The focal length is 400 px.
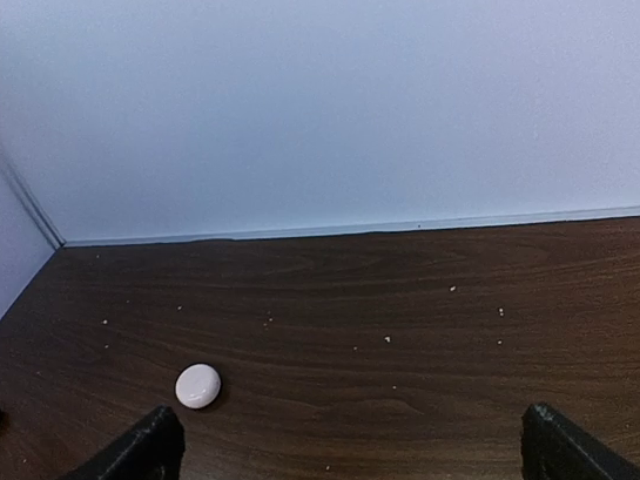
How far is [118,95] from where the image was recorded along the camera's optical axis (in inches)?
19.97

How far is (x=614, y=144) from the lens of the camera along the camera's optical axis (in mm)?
360

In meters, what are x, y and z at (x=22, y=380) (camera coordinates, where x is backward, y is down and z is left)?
(-0.472, 0.220, 0.460)

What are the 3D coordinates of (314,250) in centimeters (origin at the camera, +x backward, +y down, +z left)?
(-51.3, 1.4, 0.7)

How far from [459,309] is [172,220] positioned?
483mm

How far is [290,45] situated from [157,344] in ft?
1.273

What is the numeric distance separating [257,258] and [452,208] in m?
0.265

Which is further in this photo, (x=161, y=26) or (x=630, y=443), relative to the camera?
(x=161, y=26)

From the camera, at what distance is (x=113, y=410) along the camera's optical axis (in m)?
0.393

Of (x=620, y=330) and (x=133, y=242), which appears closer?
(x=620, y=330)

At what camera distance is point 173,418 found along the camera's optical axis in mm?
92

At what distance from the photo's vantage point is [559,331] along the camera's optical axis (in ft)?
1.023

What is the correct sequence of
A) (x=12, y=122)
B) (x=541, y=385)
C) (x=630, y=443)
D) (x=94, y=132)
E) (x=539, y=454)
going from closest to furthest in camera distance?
(x=539, y=454) → (x=630, y=443) → (x=541, y=385) → (x=94, y=132) → (x=12, y=122)

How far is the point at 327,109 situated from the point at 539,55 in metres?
0.245

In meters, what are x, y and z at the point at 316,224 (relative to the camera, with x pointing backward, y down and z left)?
(-0.556, -0.021, 0.005)

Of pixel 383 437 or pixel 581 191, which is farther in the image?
pixel 581 191

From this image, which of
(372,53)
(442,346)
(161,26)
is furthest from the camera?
(161,26)

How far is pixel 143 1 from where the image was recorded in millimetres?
404

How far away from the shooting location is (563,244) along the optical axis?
386 mm

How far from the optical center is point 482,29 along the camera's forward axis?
335 millimetres

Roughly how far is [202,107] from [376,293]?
0.320 metres

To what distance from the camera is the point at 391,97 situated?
412 millimetres

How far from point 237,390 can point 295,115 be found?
1.029ft
